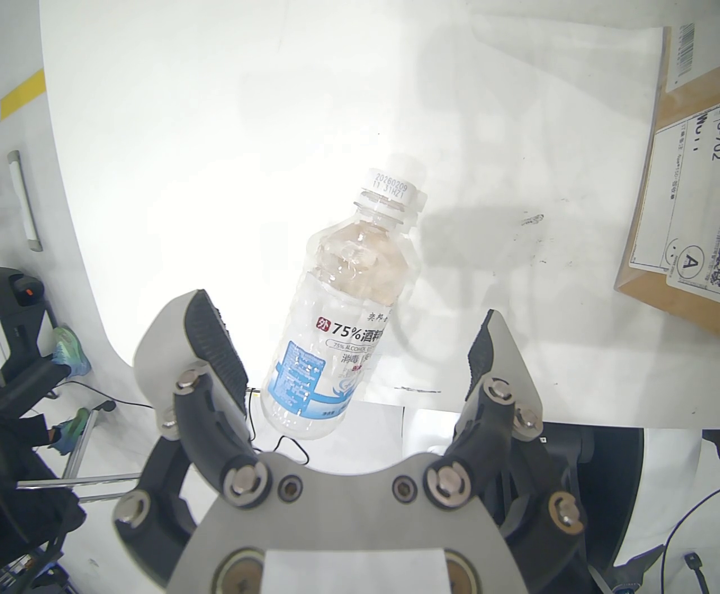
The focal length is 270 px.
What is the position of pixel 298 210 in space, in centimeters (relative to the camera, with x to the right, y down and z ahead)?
(-3.9, -6.7, 20.1)

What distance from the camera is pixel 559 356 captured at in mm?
188

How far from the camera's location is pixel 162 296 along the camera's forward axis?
264 millimetres

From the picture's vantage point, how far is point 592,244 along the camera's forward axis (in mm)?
168

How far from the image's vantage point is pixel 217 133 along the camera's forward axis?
0.20 meters

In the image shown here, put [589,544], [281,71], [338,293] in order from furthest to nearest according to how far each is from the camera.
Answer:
[589,544], [281,71], [338,293]

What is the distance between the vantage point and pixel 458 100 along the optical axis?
159 millimetres

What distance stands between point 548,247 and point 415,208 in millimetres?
92

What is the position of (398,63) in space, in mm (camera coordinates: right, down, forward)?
(30, -145, 158)

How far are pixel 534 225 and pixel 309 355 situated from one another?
168 millimetres

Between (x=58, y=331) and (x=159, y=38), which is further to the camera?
(x=58, y=331)

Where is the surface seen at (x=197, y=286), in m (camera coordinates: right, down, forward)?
(-0.144, -0.013, 0.249)

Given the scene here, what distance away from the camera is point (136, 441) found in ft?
4.58

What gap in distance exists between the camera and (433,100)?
0.16 m

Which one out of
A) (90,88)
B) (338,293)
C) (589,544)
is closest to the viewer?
(338,293)

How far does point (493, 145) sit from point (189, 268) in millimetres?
261

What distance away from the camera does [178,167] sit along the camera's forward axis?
218 mm

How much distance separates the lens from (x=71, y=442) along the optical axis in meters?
1.25

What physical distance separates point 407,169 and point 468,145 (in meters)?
0.04

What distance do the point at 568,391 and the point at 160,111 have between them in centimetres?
38.9

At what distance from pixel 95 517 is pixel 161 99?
9.653ft

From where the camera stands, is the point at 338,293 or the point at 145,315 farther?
the point at 145,315

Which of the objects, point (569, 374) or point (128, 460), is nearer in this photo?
point (569, 374)
